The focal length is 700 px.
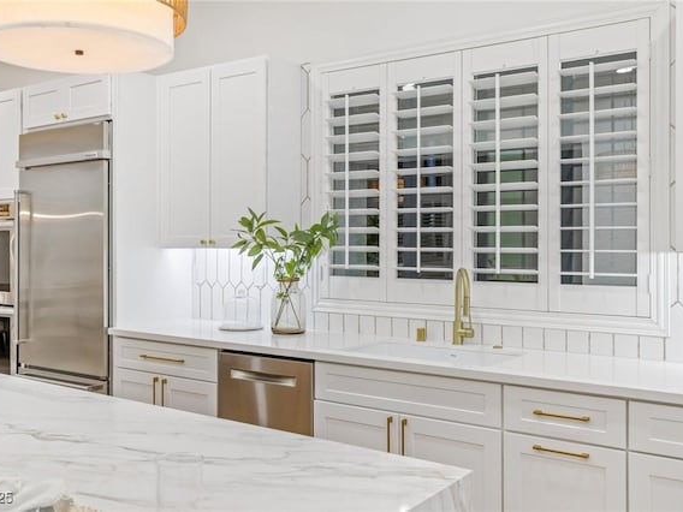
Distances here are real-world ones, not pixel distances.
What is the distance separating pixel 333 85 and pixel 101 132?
131 centimetres

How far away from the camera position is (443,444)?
2.65 metres

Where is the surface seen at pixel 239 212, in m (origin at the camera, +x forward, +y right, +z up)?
(3.63, -0.53, 0.23)

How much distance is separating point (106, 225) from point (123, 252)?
0.18m

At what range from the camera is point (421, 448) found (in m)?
2.70

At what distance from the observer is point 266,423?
10.3ft

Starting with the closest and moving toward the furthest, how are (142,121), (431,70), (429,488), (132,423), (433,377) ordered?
(429,488)
(132,423)
(433,377)
(431,70)
(142,121)

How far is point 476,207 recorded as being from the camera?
3.19 m

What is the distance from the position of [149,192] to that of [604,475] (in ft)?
9.20

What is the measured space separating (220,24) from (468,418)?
9.46ft

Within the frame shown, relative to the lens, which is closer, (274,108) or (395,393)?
(395,393)

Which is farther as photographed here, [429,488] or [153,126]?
[153,126]

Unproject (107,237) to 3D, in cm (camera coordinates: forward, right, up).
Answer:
(381, -129, 10)

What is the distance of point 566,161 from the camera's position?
2966 mm

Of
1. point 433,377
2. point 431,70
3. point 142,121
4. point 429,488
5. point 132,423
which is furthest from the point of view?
point 142,121

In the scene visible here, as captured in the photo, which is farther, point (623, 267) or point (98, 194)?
point (98, 194)

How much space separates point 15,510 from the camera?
3.40ft

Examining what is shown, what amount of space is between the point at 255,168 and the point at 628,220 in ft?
5.88

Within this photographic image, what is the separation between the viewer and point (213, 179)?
373 cm

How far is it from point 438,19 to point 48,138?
2332mm

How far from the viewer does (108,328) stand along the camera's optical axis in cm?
377

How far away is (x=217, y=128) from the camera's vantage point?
371cm

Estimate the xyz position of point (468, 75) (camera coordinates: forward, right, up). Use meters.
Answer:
(3.24, 0.59, 0.84)
